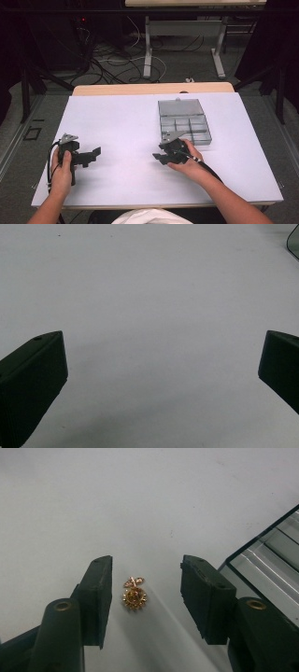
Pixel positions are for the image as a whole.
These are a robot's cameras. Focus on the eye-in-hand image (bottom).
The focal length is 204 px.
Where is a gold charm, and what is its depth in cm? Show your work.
Pixel: (133, 595)
Edge pixels: (134, 578), (134, 610)
Apparent size = 610 - 578 = 32 px
Real size ≈ 2.1 cm
Depth = focal length · real size / apparent size = 204 · 2.1 / 32 = 13.4 cm
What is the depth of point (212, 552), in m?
0.147
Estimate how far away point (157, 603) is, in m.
0.128
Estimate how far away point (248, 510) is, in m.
0.169
